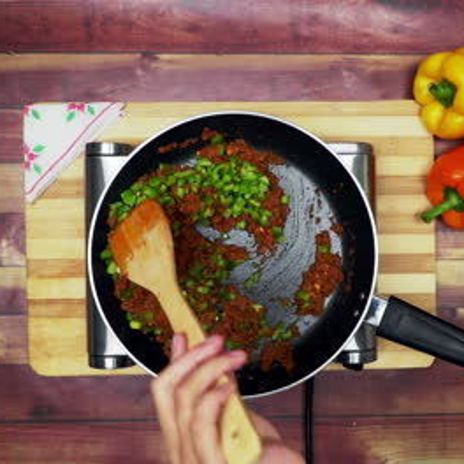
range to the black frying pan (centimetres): 69
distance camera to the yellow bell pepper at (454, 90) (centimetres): 69
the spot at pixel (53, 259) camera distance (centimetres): 71
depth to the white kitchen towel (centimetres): 71
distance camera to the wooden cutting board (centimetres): 71
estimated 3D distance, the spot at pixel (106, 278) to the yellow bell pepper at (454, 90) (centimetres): 37
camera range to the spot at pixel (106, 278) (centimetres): 65
